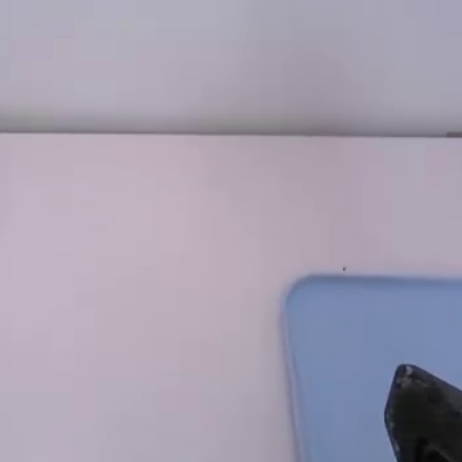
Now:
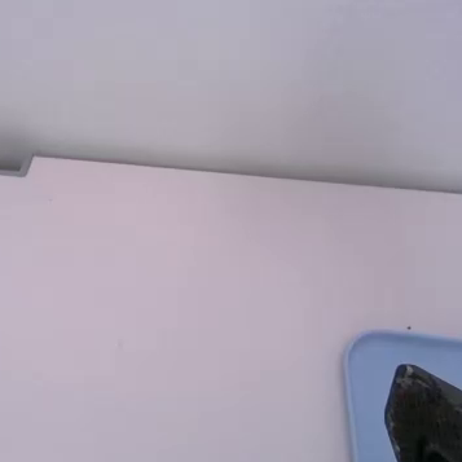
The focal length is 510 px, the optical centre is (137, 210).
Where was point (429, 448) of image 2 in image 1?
on the gripper
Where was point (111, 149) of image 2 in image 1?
[46, 119]
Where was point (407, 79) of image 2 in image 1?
[327, 25]
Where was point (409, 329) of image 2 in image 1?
[344, 270]
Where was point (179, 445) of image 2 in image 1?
[125, 402]
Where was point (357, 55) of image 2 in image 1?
[276, 3]
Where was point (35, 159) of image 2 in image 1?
out of view
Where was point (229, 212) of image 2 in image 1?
[166, 172]
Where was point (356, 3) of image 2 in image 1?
out of view
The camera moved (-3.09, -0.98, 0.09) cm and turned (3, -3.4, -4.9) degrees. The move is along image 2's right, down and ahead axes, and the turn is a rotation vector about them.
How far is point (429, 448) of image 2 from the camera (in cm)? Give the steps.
Match in image 1: it moves with the camera, so can't triangulate
Estimated depth ~ 8.1 cm
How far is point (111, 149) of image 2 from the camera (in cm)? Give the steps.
Match in image 1: (46, 119)
Lens distortion: small
Without the rotation = (46, 119) rotated by (-3, 3.4, 4.9) degrees = (84, 141)
Parallax in x = 84 - 111 = -27 px
Pixels from centre = 84 - 137 = -53 px
Depth = (focal length * move right - pixels from centre * move ahead) / parallax = (510 * (-3.09) - (-53) * 0.09) / (-27) = (-1575.9 - (-4.77)) / (-27) = -1571.13 / (-27) = 58.2 cm
